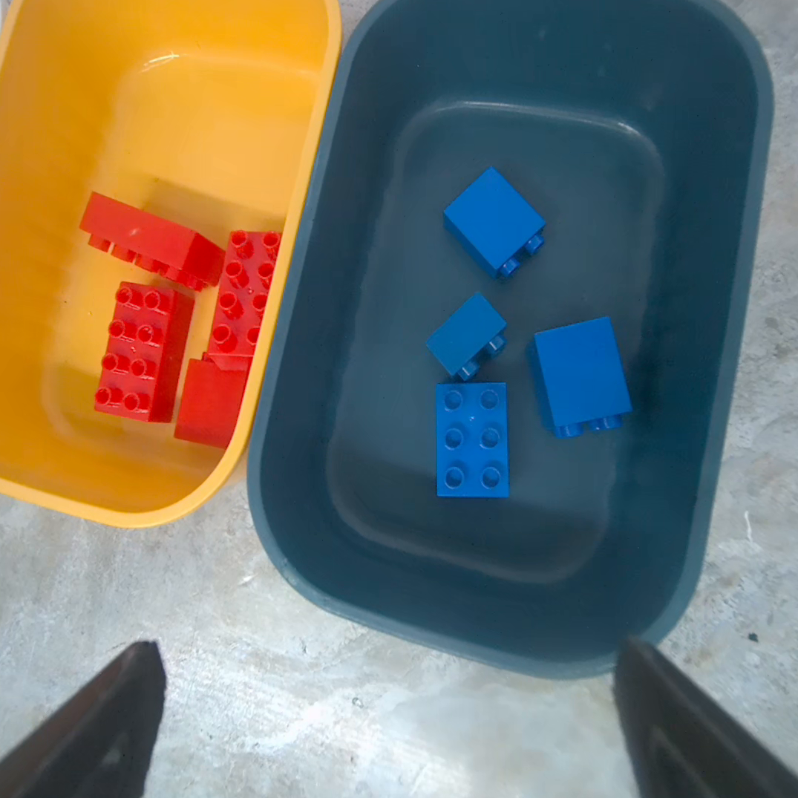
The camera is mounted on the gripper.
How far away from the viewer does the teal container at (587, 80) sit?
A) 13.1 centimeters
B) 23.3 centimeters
B)
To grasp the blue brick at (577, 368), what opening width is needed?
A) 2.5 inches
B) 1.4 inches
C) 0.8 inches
B)
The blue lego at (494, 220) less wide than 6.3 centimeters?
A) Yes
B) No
A)
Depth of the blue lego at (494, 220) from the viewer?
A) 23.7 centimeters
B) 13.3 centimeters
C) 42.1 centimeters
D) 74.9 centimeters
A)
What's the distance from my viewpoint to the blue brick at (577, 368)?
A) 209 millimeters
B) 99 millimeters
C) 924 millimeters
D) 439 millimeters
A)
